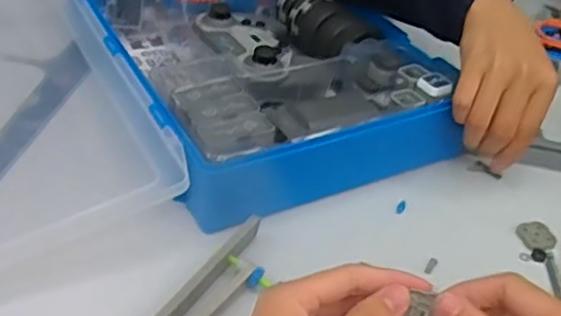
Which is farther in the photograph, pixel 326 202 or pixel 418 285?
pixel 326 202

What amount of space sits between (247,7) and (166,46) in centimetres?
9.6

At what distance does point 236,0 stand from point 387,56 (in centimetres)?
20.2

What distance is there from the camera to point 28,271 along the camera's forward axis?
39.8 centimetres

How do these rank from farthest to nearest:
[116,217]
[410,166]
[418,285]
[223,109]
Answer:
[410,166] → [223,109] → [116,217] → [418,285]

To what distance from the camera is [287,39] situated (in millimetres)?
672

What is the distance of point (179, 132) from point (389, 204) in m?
0.181

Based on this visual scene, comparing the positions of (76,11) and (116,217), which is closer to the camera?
(116,217)

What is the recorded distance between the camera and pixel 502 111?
50.8cm

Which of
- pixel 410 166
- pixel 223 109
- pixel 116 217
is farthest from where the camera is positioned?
pixel 410 166

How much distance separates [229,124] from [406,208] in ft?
0.526

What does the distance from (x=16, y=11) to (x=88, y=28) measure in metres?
0.170

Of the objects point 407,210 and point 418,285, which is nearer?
point 418,285

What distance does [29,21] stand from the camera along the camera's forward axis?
68.8 centimetres

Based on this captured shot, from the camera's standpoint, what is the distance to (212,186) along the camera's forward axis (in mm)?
447

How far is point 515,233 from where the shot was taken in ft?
1.677

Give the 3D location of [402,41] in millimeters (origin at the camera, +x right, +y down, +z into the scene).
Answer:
(112, -107, 595)

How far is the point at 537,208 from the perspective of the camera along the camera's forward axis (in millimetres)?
538

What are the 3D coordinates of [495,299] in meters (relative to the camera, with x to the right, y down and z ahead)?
(0.112, 0.073, 0.341)

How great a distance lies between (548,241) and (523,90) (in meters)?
0.117

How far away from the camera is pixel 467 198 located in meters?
0.542

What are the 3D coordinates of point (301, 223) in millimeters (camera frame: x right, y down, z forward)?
(16, 50, 498)

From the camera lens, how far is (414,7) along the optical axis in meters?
0.566
